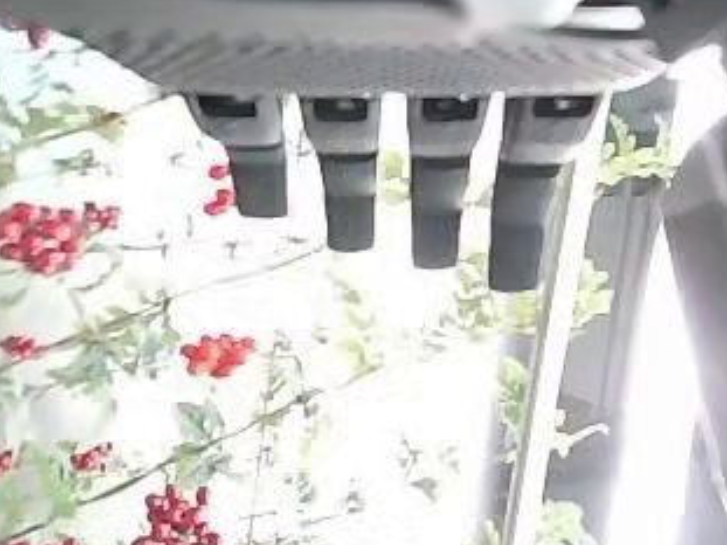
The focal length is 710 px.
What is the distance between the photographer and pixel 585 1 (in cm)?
7.1

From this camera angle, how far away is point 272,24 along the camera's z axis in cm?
6.4

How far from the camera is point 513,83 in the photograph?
9.3cm

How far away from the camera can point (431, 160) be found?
15.5 cm

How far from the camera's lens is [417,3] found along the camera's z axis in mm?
61

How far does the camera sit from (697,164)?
76 millimetres

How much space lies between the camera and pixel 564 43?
0.241 feet
